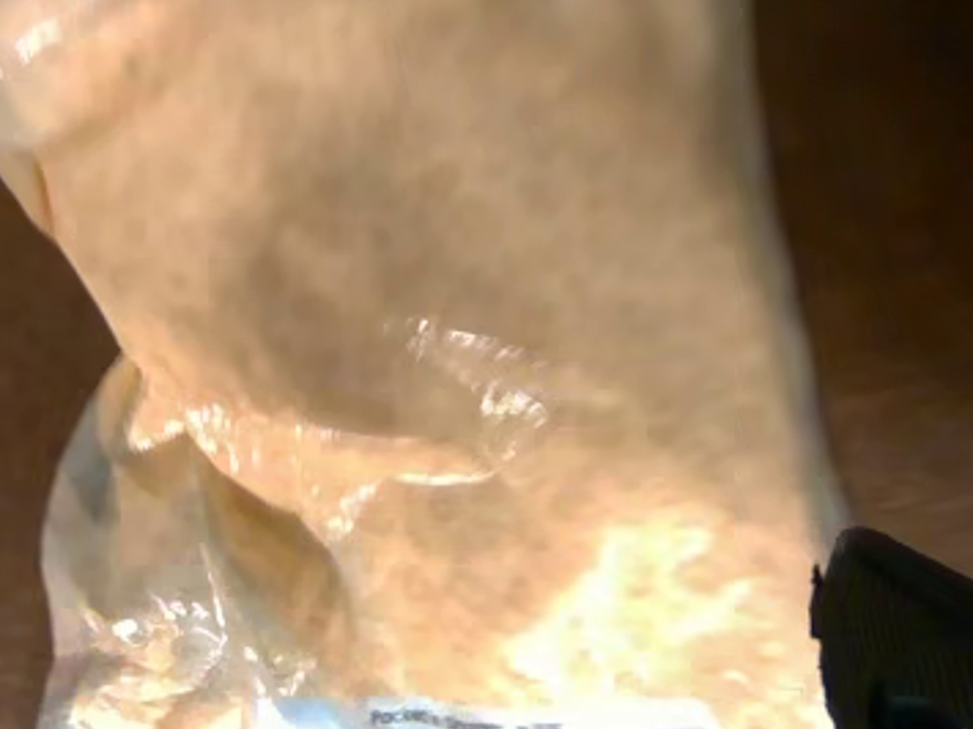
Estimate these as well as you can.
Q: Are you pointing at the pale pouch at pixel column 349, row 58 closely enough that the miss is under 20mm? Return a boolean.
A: False
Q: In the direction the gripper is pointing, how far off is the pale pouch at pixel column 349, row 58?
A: 9.1cm.
